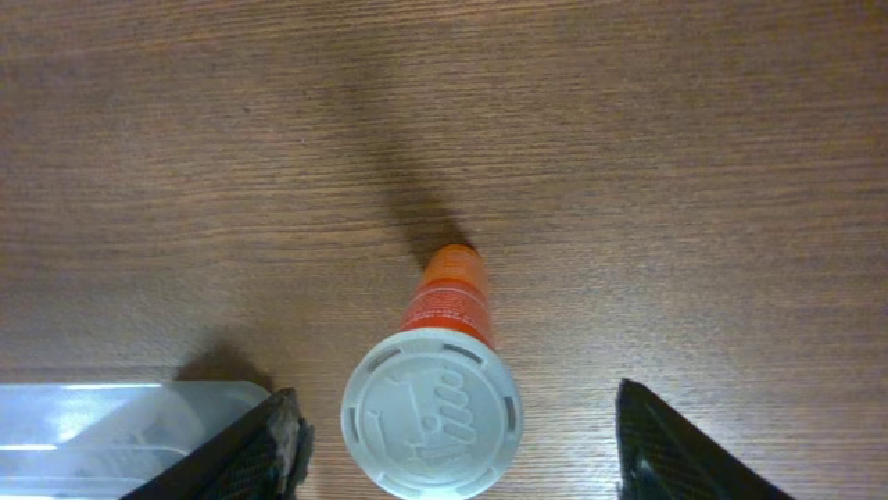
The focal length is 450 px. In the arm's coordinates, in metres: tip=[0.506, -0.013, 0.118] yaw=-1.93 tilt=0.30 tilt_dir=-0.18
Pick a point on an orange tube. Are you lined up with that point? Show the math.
Orange tube: pixel (448, 304)
Going straight down, the gripper lands at: (439, 414)
Gap right in the picture ~ 0.002 m
Gap up in the picture ~ 0.019 m
Picture right, in the arm's axes = (cos(yaw), sin(yaw)) = (cos(-1.93), sin(-1.93)) = (-0.352, -0.936)
Picture up, in the arm's axes = (-sin(yaw), cos(yaw)) = (0.936, -0.352)
Move = gap right * picture right + gap up * picture up = 0.002 * (-0.352, -0.936) + 0.019 * (0.936, -0.352) = (0.017, -0.009) m
Goal = tip + move = (0.506, -0.013) + (0.017, -0.009) = (0.523, -0.022) m
Distance to move = sqrt(0.017**2 + (-0.009)**2) = 0.019 m
Lined up (within 0.02 m)? 0.019 < 0.02, so yes
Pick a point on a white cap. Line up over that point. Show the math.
White cap: pixel (433, 418)
Going straight down, the gripper lands at: (439, 414)
Gap right in the picture ~ 0.000 m
Gap up in the picture ~ 0.006 m
Picture right, in the arm's axes = (cos(yaw), sin(yaw)) = (cos(-1.93), sin(-1.93)) = (-0.352, -0.936)
Picture up, in the arm's axes = (-sin(yaw), cos(yaw)) = (0.936, -0.352)
Move = gap right * picture right + gap up * picture up = 0.000 * (-0.352, -0.936) + 0.006 * (0.936, -0.352) = (0.006, -0.002) m
Goal = tip + move = (0.506, -0.013) + (0.006, -0.002) = (0.512, -0.015) m
Distance to move = sqrt(0.006**2 + (-0.002)**2) = 0.006 m
Lined up already (within 0.02 m)? 0.006 < 0.02, so yes
